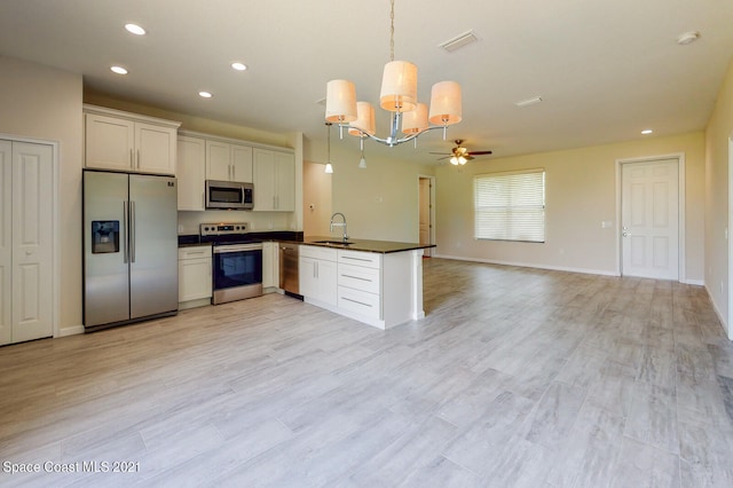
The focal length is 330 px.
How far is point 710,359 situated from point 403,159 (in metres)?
6.89

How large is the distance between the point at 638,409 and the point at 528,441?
0.91 meters

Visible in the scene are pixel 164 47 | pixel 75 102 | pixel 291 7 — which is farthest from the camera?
pixel 75 102

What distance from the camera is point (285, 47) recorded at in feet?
9.92

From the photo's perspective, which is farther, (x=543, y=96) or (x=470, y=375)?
(x=543, y=96)

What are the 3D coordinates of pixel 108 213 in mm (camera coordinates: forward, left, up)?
(3715, 2911, 342)

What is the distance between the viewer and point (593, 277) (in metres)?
6.73

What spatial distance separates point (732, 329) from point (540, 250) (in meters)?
4.67

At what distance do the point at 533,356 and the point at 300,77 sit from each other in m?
3.71

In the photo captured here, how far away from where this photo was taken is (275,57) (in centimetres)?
322

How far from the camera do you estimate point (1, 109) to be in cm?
320

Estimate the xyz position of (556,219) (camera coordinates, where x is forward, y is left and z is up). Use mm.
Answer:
(7656, -4403, 572)

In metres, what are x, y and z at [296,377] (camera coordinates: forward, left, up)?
(2.62, 0.56, -1.06)

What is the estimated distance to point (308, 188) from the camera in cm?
703

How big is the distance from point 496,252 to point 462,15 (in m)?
7.02

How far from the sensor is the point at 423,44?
293 centimetres

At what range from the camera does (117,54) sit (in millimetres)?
3141

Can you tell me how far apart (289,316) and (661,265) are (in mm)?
7148

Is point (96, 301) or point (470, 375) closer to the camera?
point (470, 375)

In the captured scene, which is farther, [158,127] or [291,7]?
[158,127]

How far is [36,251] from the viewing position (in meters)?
3.42

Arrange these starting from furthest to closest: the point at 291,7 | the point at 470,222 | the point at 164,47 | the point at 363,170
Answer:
the point at 470,222, the point at 363,170, the point at 164,47, the point at 291,7

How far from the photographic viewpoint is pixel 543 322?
3.94 metres
